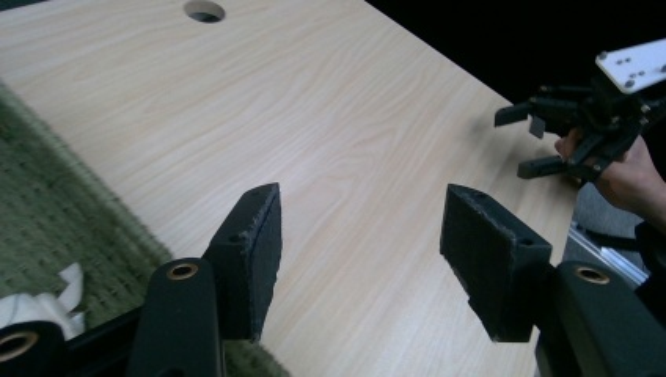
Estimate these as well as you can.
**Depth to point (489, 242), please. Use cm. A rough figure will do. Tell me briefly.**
Roughly 8 cm from the viewpoint.

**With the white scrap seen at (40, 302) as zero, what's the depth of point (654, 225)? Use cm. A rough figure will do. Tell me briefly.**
23 cm.

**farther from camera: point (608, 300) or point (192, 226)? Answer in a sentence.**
Point (192, 226) is further away.

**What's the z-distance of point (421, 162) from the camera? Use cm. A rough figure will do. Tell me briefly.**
Depth: 39 cm.

